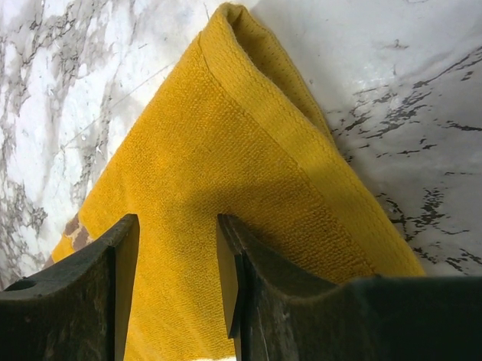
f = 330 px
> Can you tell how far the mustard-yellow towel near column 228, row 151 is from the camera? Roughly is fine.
About 5 inches
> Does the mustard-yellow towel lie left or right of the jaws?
Right
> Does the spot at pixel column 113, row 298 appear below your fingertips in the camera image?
Yes
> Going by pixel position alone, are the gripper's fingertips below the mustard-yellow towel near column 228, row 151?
Yes
